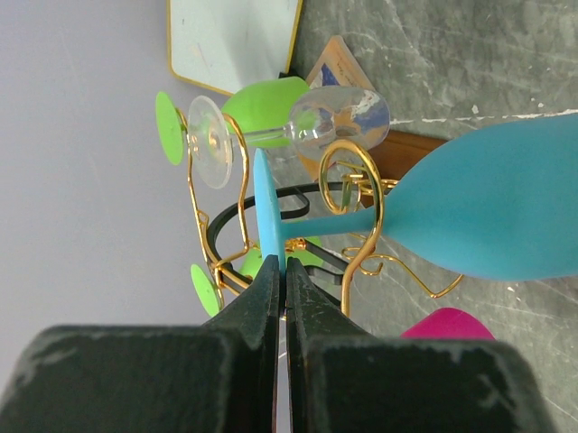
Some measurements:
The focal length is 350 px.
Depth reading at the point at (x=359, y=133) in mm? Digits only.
318
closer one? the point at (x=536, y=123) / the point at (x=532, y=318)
point at (x=536, y=123)
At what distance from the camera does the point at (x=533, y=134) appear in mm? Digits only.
150
